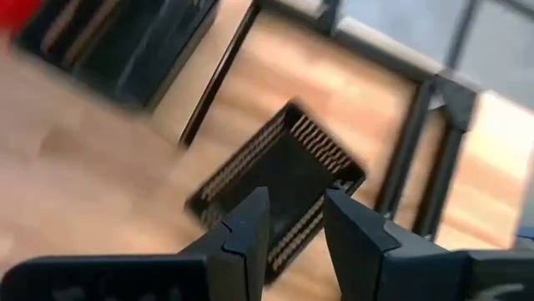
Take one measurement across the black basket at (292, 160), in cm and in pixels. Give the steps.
Physical size ≈ 13.6 cm
Edges: (237, 151), (319, 229)
Size in the image = √((319 - 237)² + (229 - 151)²) = 113 px
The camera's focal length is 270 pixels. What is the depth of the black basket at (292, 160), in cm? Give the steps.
Distance from the camera = focal length × physical size / size in the image = 270 × 13.6 / 113 = 32.5 cm
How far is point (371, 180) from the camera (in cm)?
34.4
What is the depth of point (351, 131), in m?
0.35
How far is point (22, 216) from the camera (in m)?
0.28
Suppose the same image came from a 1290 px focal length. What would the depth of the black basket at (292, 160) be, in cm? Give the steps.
Distance from the camera = focal length × physical size / size in the image = 1290 × 13.6 / 113 = 155.3 cm
